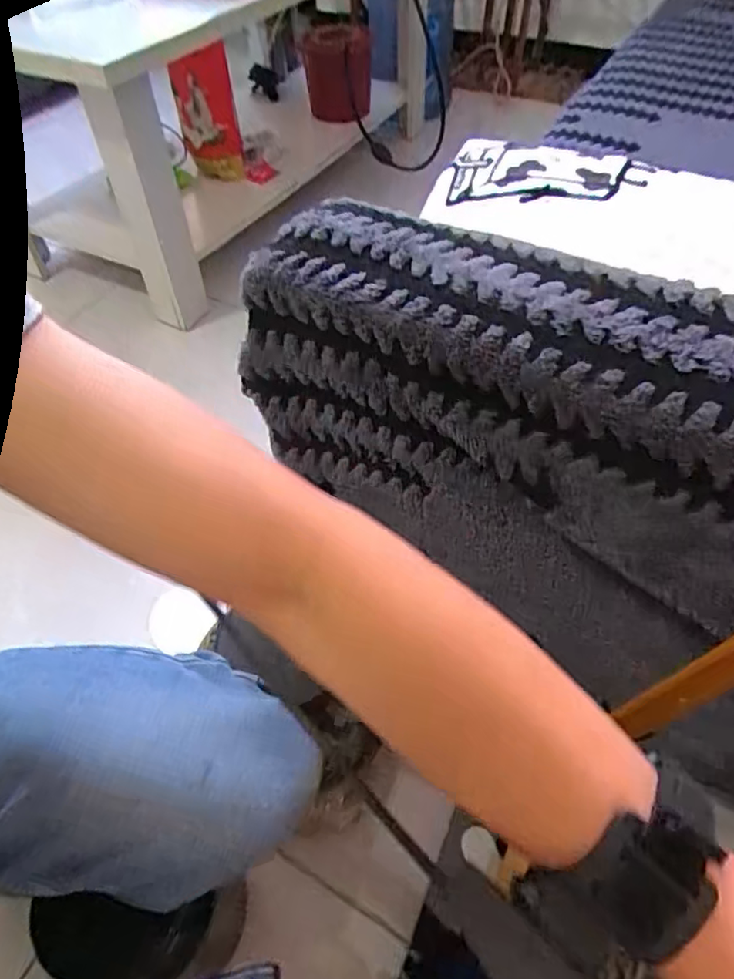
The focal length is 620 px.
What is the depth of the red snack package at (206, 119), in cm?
141.7
